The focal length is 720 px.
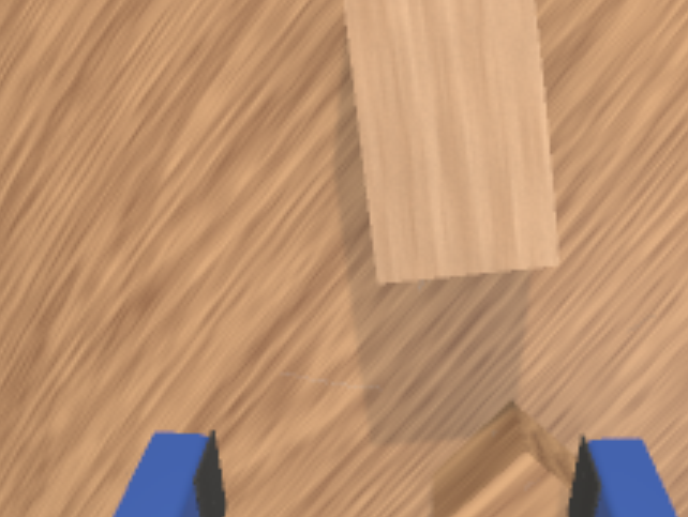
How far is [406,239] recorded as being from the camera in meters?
0.15

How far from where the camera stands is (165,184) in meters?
0.19

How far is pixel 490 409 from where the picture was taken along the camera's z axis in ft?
0.62

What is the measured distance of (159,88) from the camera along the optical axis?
18.2 centimetres

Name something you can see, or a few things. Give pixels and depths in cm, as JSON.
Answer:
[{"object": "block", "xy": [448, 94], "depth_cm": 14.1}, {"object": "cube", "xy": [509, 499], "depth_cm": 16.1}]

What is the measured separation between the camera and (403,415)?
0.19 m

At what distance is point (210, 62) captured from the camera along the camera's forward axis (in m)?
0.18

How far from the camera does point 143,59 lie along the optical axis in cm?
18.1

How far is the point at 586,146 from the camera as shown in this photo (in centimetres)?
17.3
